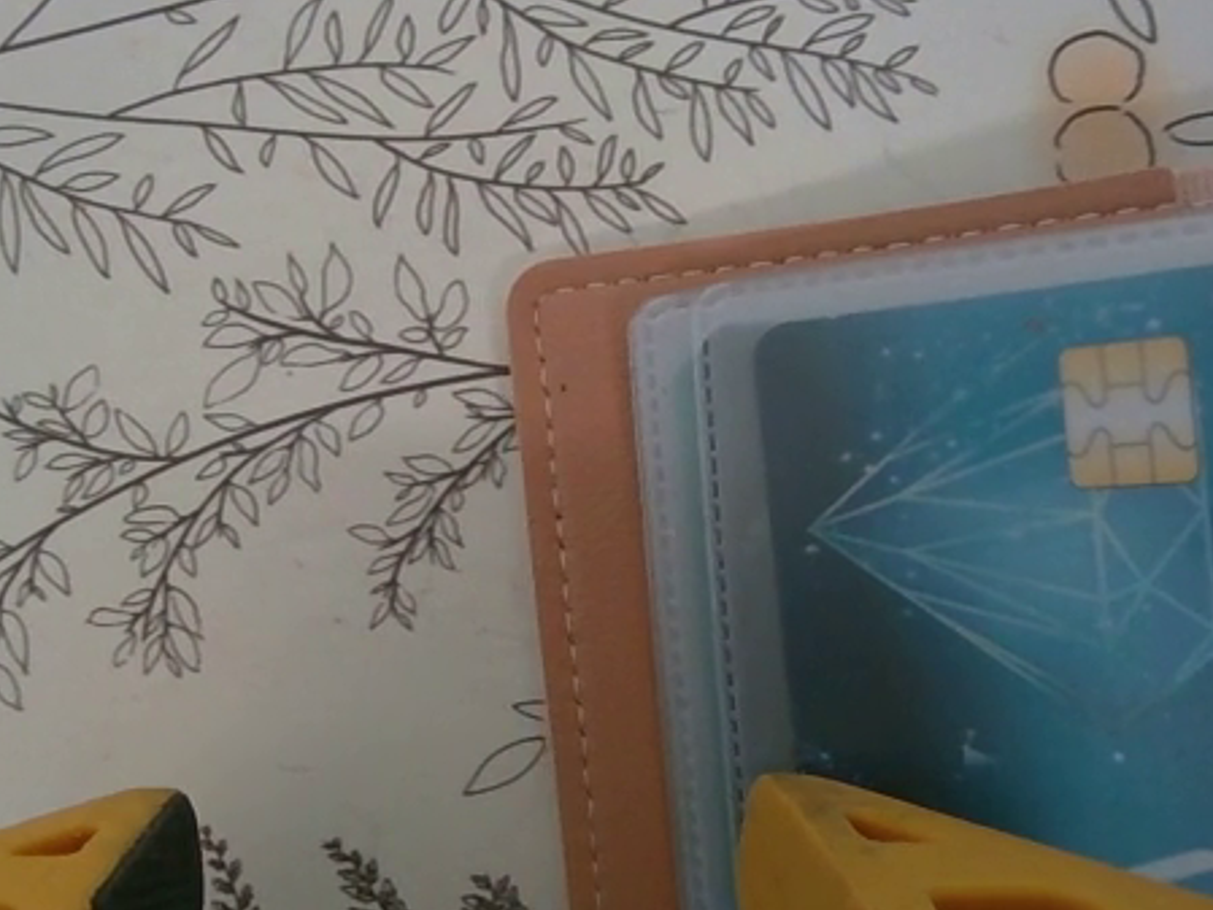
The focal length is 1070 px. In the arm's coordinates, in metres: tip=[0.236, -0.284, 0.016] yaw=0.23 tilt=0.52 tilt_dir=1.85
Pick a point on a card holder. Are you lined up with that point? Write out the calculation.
Card holder: at (568, 606)
Spot straight below the gripper: (473, 804)
Offset right in the picture ≈ 0.010 m
Offset up in the picture ≈ 0.019 m
Picture right, in the arm's axes = (cos(yaw), sin(yaw)) = (cos(0.23), sin(0.23)) = (0.974, 0.228)
Picture up, in the arm's axes = (-sin(yaw), cos(yaw)) = (-0.228, 0.974)
Move = offset right × picture right + offset up × picture up = 0.010 × (0.974, 0.228) + 0.019 × (-0.228, 0.974) = (0.005, 0.021) m
New position = tip + move = (0.236, -0.284) + (0.005, 0.021) = (0.241, -0.263) m
Distance to move = √(0.005² + 0.021²) = 0.022 m
Lined up (within 0.02 m)? 0.022 ≥ 0.02, so no
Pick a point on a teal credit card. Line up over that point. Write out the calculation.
Teal credit card: at (946, 576)
Spot straight below the gripper: (473, 804)
Offset right in the picture ≈ 0.041 m
Offset up in the picture ≈ 0.022 m
Picture right, in the arm's axes = (cos(yaw), sin(yaw)) = (cos(0.23), sin(0.23)) = (0.974, 0.228)
Picture up, in the arm's axes = (-sin(yaw), cos(yaw)) = (-0.228, 0.974)
Move = offset right × picture right + offset up × picture up = 0.041 × (0.974, 0.228) + 0.022 × (-0.228, 0.974) = (0.035, 0.031) m
New position = tip + move = (0.236, -0.284) + (0.035, 0.031) = (0.271, -0.253) m
Distance to move = √(0.035² + 0.031²) = 0.047 m
Lined up before the move (within 0.02 m)? 0.047 ≥ 0.02, so no
